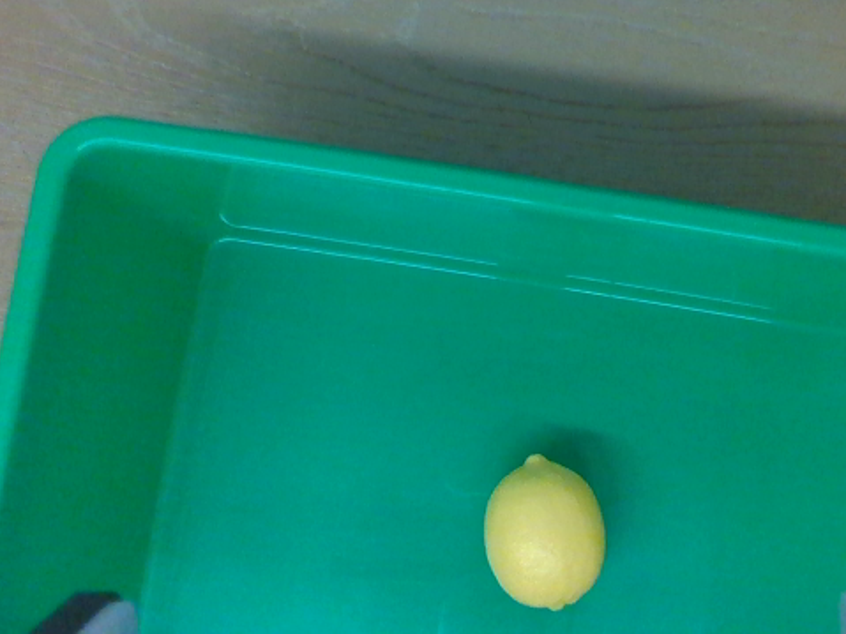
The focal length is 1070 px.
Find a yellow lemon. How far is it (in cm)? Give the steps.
Position in the image: (544, 528)
Endpoints: (496, 487), (592, 583)
Size in pixels = √((592 - 496)² + (583 - 487)²) = 136 px
Actual size ≈ 5.7 cm
Distance = focal length × actual size / size in pixels = 1070 × 5.7 / 136 = 44.8 cm
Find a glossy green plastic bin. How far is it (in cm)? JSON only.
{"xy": [285, 355], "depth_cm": 51.8}
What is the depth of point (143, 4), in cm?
53.8
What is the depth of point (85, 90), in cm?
53.4
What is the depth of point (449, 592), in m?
0.507
